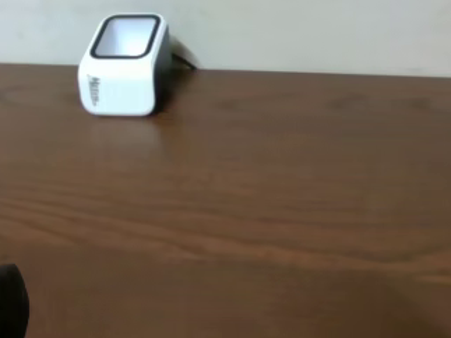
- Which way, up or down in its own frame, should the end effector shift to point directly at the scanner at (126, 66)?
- The gripper should go down.
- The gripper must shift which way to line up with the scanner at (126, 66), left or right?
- Confirmed: left.
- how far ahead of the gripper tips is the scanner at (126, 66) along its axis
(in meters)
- Approximately 0.405 m.
